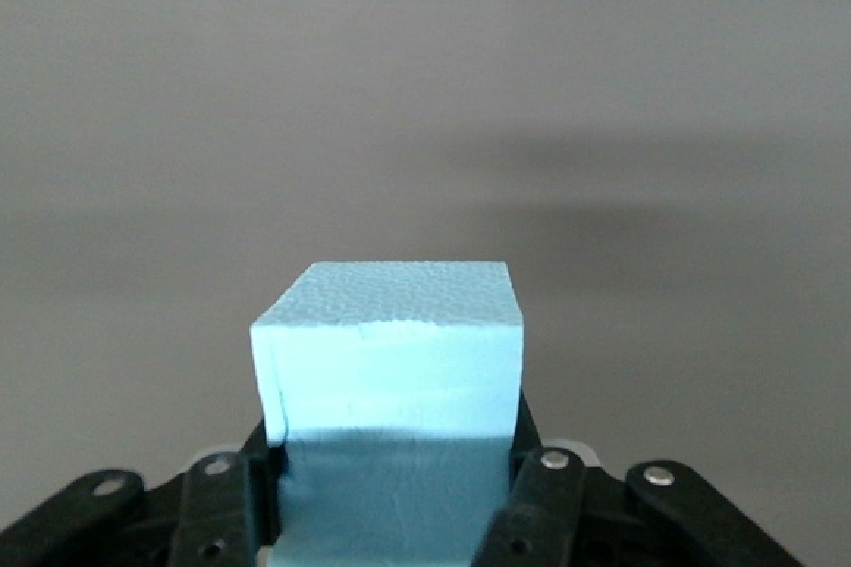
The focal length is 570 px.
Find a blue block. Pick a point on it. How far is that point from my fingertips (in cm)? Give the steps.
Where the fingertips would meet: at (403, 436), depth ≈ 16.4 cm
Blue block: at (391, 362), depth ≈ 12.5 cm
Forward = object depth - fingertip depth = 12.5 - 16.4 = -3.9 cm
Right of the fingertips ≈ 0.0 cm
Down from the fingertips ≈ -3.1 cm
Distance = √(forward² + right² + down²) = √((-3.9)² + 0.0² + (-3.1)²) = 5.0 cm
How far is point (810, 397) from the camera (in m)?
0.492
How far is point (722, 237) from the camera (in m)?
0.447
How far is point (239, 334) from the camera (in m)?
0.484
